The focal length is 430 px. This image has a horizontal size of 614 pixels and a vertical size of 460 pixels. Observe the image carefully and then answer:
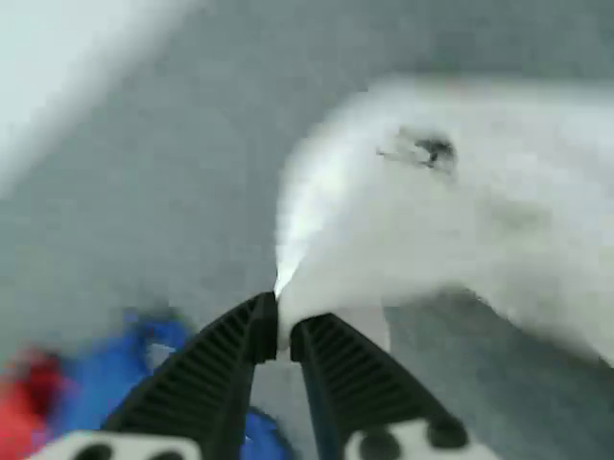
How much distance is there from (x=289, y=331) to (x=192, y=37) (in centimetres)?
29.9

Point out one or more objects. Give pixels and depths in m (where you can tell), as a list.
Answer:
- white shirt (452,230)
- blue shirt (110,369): 0.305 m

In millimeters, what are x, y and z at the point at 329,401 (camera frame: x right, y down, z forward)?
(5, 34, 88)

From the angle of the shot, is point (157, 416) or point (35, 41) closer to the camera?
point (157, 416)

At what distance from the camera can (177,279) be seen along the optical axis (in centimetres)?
33.4

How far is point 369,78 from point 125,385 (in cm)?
26.8

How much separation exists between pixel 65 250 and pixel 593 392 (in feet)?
1.305

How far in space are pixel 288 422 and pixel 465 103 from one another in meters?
0.235

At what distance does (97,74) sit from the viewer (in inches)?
14.96

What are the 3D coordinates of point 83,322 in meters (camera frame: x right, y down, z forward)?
(-0.185, 0.077, 0.363)

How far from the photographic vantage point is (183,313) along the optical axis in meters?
0.329

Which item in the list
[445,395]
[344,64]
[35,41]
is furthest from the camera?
[35,41]

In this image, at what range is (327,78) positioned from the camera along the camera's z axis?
303 mm

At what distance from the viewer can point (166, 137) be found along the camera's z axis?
349 millimetres

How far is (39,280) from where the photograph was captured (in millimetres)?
386

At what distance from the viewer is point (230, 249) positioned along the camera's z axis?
320 millimetres

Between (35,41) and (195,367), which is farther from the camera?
(35,41)

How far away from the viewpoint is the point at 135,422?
0.080 metres
